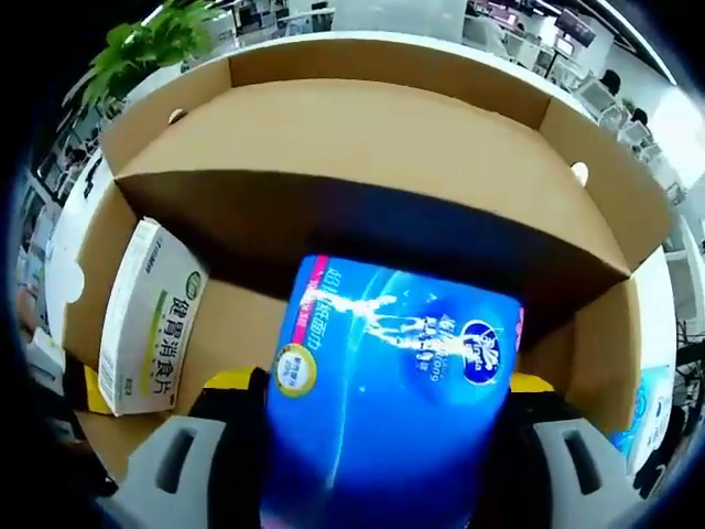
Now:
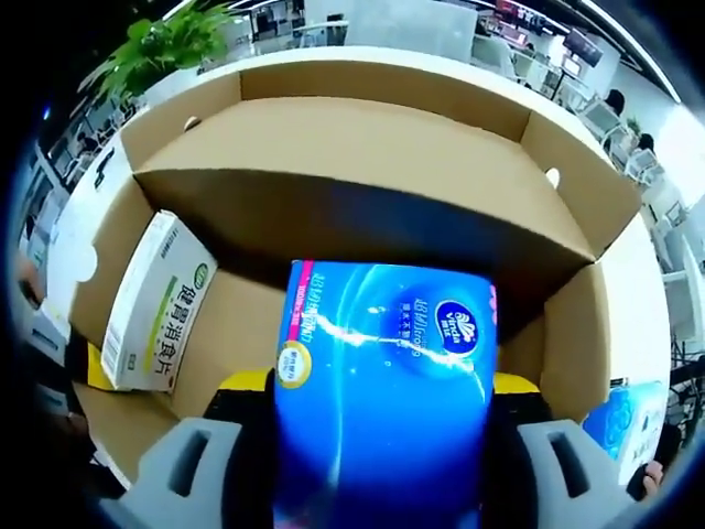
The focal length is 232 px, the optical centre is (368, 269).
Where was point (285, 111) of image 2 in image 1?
[277, 96]
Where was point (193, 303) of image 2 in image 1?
[187, 316]
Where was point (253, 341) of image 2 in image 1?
[255, 355]
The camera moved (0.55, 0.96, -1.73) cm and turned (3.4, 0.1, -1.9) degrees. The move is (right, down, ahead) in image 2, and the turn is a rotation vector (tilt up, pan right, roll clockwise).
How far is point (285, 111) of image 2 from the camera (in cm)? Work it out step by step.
Match in image 1: (277, 96)
Lens distortion: too large to triangulate
Depth by eye ~ 13.2 cm
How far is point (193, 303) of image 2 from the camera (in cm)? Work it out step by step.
Match in image 1: (187, 316)
Lens distortion: too large to triangulate
Depth by eye ~ 13.4 cm
